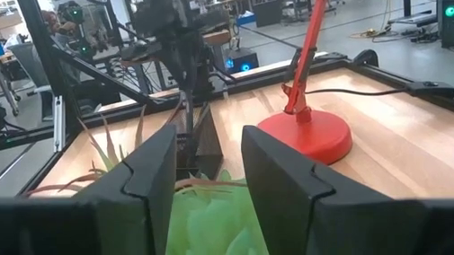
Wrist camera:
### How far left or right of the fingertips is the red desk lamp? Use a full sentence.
I need to move sideways to line up with the red desk lamp, and the move is 17.9 centimetres to the right.

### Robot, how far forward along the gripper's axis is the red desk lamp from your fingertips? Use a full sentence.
Looking down the gripper's axis, the fingertips are behind the red desk lamp by 29.5 centimetres.

